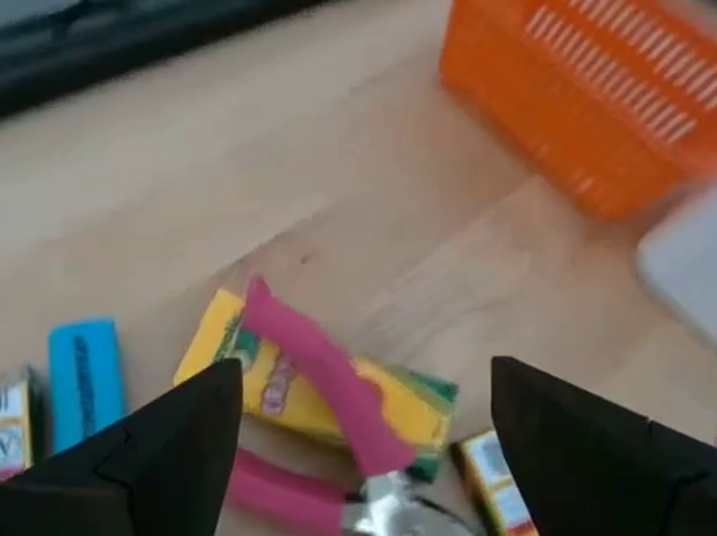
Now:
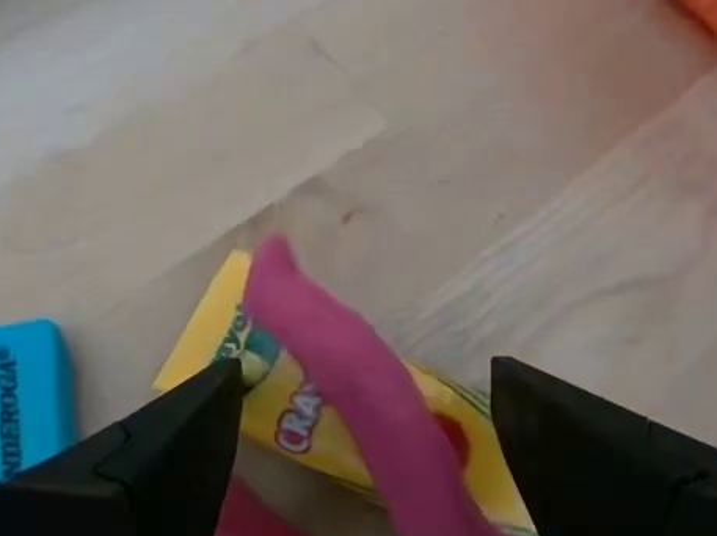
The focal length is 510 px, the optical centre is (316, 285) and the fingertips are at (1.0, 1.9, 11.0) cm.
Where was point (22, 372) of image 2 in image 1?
[92, 353]
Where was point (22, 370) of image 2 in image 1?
[92, 352]
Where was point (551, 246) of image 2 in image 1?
[437, 279]
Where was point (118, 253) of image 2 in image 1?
[148, 280]
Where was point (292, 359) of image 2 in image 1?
[268, 350]
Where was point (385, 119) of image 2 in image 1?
[326, 200]
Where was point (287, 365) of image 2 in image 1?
[266, 355]
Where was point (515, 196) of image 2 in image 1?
[412, 248]
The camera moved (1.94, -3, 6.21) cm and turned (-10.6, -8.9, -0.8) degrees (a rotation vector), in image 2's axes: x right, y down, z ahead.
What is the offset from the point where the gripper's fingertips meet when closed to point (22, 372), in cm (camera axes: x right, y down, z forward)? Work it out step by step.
Same point in image 1: (92, 353)
Lens distortion: small
Corrected for the turn = (92, 353) rotated by (10.6, 8.9, 0.8) degrees = (182, 255)
Shift in x = 182 − 22 = 160 px
Pixels from centre = 182 − 316 = -134 px
Depth = (focal length × move right − pixels from centre × move ahead) / shift = (510 × 1.94 − (-134) × 6.21) / 160 = (989.4 − (-832.14)) / 160 = 1821.54 / 160 = 11.4 cm
Right of the camera = (x − centre x) × depth / focal length = (22 − 316) × 11.4 / 510 = -6.6 cm
Down from the camera = (y − centre y) × depth / focal length = (372 − 285) × 11.4 / 510 = 1.9 cm
From the fingertips = (right, down, depth) − fingertips = (-6.6, 1.9, 11.4) − (1.0, 1.9, 11.0) = (-7.6, 0.0, 0.4) cm
Between the fingers? no
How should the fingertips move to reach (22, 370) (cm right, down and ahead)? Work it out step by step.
Same point in image 1: (92, 352)
Lens distortion: small
Corrected for the turn = (92, 352) rotated by (10.6, 8.9, 0.8) degrees = (182, 254)
Shift in x = 182 − 22 = 160 px
Pixels from centre = 182 − 316 = -134 px
Depth = (focal length × move right − pixels from centre × move ahead) / shift = (510 × 1.94 − (-134) × 6.21) / 160 = (989.4 − (-832.14)) / 160 = 1821.54 / 160 = 11.4 cm
Right of the camera = (x − centre x) × depth / focal length = (22 − 316) × 11.4 / 510 = -6.6 cm
Down from the camera = (y − centre y) × depth / focal length = (370 − 285) × 11.4 / 510 = 1.9 cm
From the fingertips = (right, down, depth) − fingertips = (-6.6, 1.9, 11.4) − (1.0, 1.9, 11.0) = (-7.6, 0.0, 0.4) cm
Between the fingers? no
